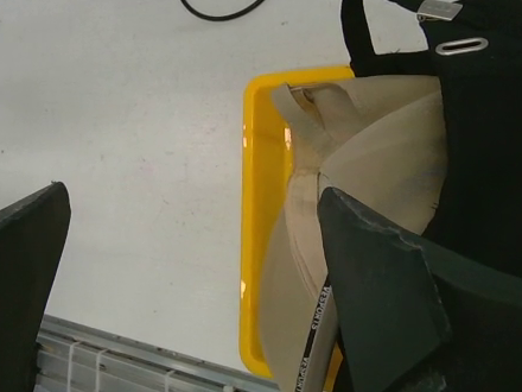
### Along the approach axis, how far is the tan hat ahead of the jaws?
About 10.0 cm.

### teleop check: sideways distance from claw to the tan hat?
9.8 cm right.

